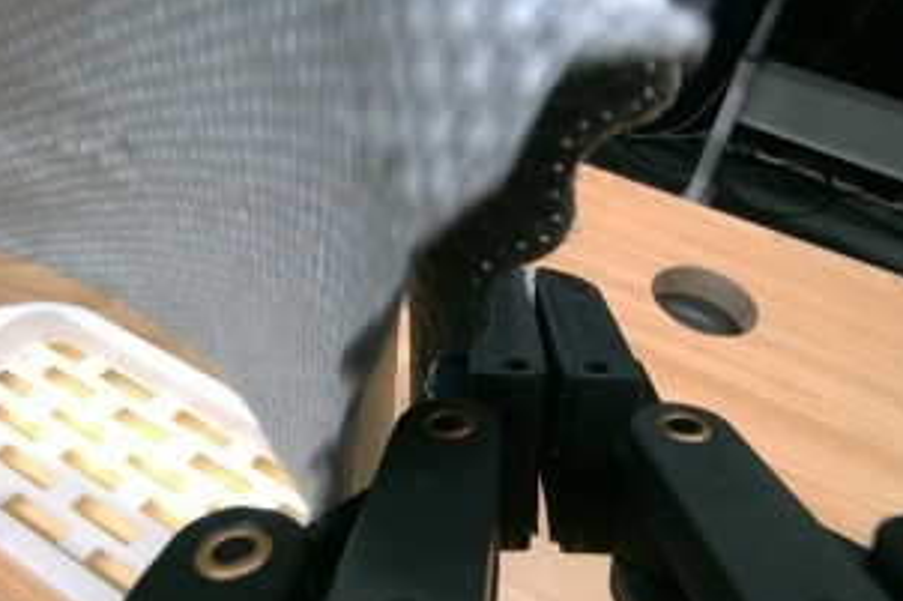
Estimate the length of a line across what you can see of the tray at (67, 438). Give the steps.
Real span ~ 6.9 cm
Edges: (15, 558), (163, 352)
Apparent span = sqrt((163 - 15)**2 + (558 - 352)**2) = 254 px
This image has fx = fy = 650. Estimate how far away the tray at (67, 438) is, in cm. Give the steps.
Distance from the camera = focal length * real span / apparent span = 650 * 6.9 / 254 = 17.7 cm
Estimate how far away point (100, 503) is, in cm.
17.9
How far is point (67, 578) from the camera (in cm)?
16.1
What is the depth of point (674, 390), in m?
0.255
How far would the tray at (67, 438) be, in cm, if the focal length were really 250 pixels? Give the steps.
Distance from the camera = focal length * real span / apparent span = 250 * 6.9 / 254 = 6.8 cm
